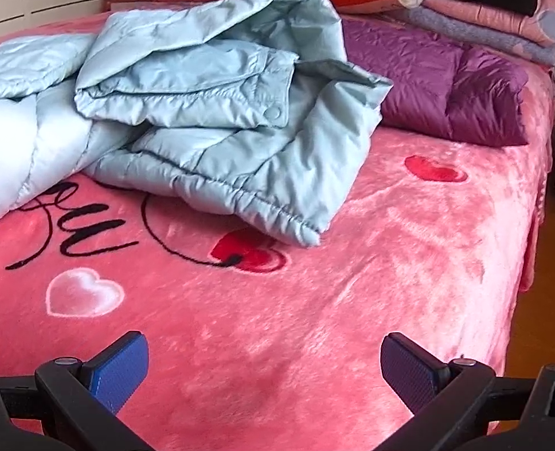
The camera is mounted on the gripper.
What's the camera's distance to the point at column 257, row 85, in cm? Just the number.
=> 28.5
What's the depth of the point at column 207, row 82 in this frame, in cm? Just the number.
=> 28.3
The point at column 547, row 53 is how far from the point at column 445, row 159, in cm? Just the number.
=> 119.7
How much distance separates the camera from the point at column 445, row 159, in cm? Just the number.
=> 37.4
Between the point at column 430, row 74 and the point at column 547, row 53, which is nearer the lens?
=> point at column 430, row 74
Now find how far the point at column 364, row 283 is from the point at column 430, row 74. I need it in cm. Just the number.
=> 32.0
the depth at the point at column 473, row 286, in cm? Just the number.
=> 24.5
